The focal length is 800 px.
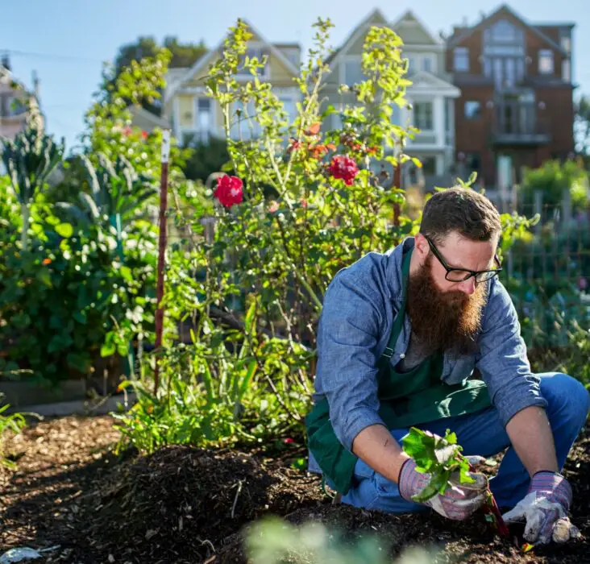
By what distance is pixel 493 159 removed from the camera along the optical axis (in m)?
34.7

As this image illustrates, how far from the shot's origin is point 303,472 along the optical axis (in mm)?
3107

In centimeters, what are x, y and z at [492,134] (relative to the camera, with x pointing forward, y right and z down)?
(3397, 836, -627)

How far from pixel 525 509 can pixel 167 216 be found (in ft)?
7.34

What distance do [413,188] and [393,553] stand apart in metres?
12.2

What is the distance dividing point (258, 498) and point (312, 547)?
91 cm

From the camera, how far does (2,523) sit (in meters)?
2.98

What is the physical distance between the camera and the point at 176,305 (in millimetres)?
3910

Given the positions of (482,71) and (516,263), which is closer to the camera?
(516,263)

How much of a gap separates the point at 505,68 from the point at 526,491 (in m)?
34.8

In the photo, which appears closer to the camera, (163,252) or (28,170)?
(163,252)

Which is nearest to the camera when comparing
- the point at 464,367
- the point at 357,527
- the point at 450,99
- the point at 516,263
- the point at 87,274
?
the point at 357,527

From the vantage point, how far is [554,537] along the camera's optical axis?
2121mm

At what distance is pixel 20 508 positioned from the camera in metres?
3.16

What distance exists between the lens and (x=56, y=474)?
12.0 feet

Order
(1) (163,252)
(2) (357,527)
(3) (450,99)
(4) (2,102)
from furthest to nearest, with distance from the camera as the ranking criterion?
1. (4) (2,102)
2. (3) (450,99)
3. (1) (163,252)
4. (2) (357,527)

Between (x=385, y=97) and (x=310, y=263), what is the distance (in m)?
0.87

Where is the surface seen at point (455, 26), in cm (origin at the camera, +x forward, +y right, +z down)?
(3550, 713, -1131)

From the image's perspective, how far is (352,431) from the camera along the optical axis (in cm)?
218

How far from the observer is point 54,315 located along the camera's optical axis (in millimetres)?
4797

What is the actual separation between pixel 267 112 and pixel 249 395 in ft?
4.35

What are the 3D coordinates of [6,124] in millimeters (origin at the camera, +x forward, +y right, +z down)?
(33906, -12202, -6673)

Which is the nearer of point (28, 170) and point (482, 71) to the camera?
point (28, 170)
